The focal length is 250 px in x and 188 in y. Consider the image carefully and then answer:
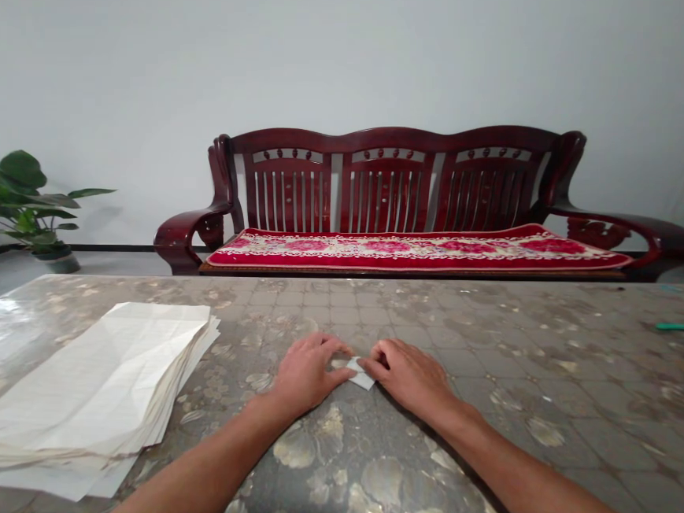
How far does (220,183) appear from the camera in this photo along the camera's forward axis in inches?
47.64

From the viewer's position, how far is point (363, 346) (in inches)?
16.33

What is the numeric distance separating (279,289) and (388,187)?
1011mm

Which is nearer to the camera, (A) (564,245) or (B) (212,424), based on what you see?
(B) (212,424)

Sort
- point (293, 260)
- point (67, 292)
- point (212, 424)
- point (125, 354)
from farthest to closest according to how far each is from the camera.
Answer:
1. point (293, 260)
2. point (67, 292)
3. point (125, 354)
4. point (212, 424)

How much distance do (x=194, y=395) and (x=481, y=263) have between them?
0.991 metres

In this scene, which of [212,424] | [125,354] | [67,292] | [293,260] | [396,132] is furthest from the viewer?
[396,132]

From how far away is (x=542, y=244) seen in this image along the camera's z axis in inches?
49.02

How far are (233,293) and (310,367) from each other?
1.044 feet

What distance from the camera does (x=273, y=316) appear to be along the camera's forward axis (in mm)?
473

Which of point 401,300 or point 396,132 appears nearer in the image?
point 401,300

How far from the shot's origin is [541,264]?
100.4 cm

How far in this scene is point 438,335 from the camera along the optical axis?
17.95 inches

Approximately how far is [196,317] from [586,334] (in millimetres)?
692

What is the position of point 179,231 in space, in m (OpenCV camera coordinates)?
(-0.579, -0.116, 0.825)

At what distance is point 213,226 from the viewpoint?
1.082 m

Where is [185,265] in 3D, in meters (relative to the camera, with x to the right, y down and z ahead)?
(-0.594, 0.047, 0.884)

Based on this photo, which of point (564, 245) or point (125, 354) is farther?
point (564, 245)

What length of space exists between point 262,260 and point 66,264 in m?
1.465

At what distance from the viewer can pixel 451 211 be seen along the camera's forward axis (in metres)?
1.372

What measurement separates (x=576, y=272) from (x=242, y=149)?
5.115 feet

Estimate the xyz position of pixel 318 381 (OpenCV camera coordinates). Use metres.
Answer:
(-0.030, 0.207, 0.308)

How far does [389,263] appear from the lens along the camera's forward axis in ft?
3.112
